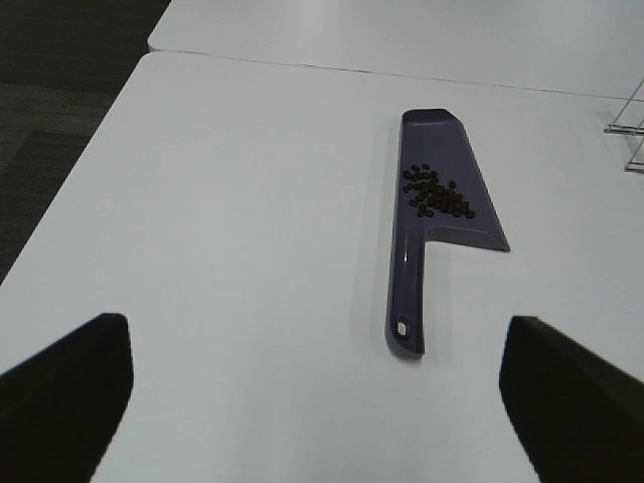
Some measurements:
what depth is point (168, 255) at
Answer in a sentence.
From the look of it, point (168, 255) is 45.0 centimetres from the camera.
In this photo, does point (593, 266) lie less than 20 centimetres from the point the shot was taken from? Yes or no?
No
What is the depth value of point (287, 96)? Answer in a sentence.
The scene depth at point (287, 96) is 64.2 centimetres.
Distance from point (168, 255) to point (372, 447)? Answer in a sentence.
Point (168, 255) lies at a distance from point (372, 447) of about 23.8 centimetres.
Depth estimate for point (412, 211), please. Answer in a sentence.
The scene depth at point (412, 211) is 51.1 centimetres.
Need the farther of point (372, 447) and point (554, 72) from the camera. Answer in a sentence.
In terms of distance to the camera, between point (372, 447) and point (554, 72) the larger belongs to point (554, 72).
